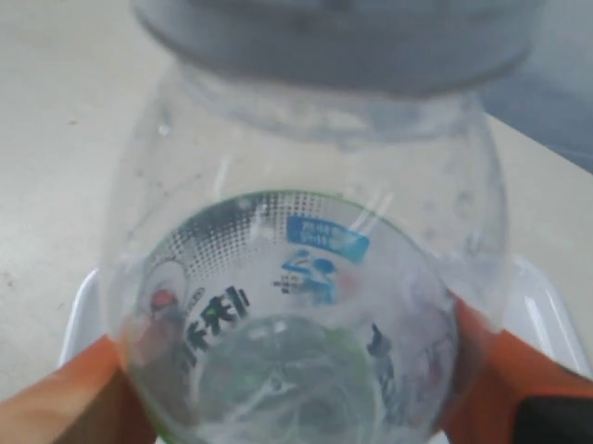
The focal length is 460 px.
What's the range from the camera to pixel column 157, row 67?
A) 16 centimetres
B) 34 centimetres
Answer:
B
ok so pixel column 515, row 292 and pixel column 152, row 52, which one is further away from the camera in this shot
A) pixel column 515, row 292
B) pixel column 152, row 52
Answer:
B
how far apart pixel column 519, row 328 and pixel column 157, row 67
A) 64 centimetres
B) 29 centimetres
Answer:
B
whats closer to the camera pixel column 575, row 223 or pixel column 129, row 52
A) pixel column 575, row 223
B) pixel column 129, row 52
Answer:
A
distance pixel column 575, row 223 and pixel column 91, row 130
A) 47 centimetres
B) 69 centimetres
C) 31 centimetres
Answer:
C
